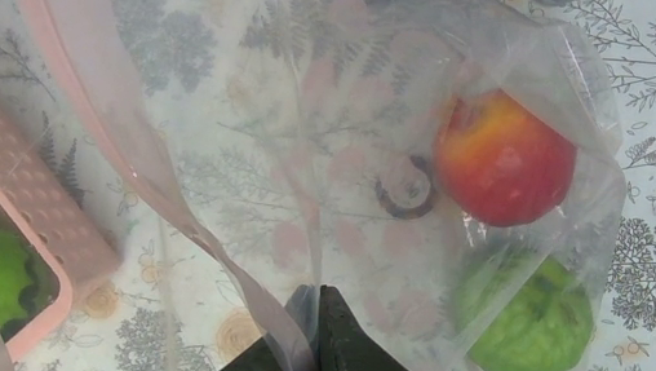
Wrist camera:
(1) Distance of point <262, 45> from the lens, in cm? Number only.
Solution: 36.0
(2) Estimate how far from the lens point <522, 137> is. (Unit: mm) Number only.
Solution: 310
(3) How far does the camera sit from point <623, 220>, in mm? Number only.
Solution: 342
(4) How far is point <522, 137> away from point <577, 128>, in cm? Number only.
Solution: 5.1
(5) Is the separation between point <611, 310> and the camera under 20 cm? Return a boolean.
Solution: false
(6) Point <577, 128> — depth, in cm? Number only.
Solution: 33.7
